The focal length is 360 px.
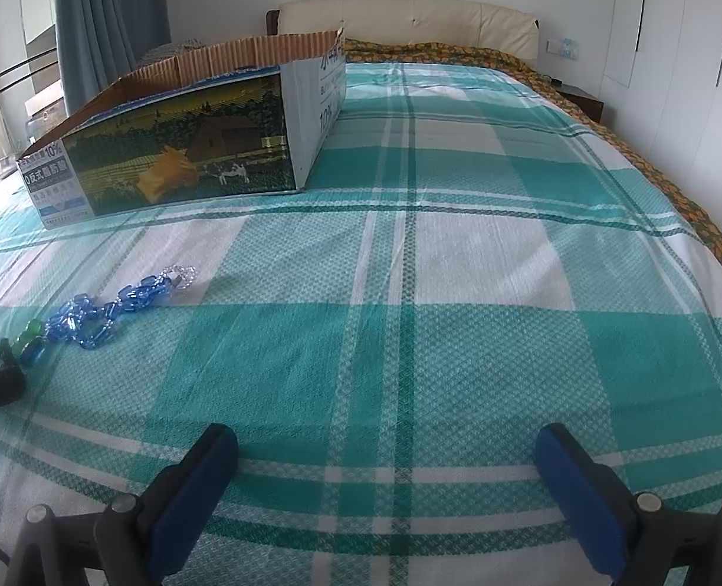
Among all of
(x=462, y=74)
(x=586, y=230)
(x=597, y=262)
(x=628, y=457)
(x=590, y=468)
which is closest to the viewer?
(x=590, y=468)

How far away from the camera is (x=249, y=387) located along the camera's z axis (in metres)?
0.127

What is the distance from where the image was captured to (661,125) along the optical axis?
1427 mm

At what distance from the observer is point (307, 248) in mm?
184

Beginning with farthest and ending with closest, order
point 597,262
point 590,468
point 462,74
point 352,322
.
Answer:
1. point 462,74
2. point 597,262
3. point 352,322
4. point 590,468

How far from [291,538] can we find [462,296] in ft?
0.382

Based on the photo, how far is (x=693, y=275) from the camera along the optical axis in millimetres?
154

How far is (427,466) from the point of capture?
0.102m

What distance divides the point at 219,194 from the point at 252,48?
0.700ft

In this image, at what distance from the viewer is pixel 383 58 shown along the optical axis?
1.744 m

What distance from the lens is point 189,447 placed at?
0.360 feet

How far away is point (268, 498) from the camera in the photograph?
0.318 feet

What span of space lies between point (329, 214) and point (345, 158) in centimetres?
7.8

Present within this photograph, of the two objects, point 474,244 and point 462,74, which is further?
point 462,74

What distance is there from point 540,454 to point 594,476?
0.096ft

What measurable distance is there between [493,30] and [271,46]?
2.209 m

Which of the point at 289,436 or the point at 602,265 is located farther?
the point at 602,265

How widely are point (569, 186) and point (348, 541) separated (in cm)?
26.2

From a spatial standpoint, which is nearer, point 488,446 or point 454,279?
point 488,446

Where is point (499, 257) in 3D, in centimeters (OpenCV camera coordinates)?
(6.9, -1.9, 17.2)

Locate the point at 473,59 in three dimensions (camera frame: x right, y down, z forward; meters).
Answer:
(0.637, -1.403, 1.750)

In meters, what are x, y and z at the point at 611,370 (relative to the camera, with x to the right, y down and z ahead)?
(0.102, 0.030, 0.119)

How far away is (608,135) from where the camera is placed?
115.3cm
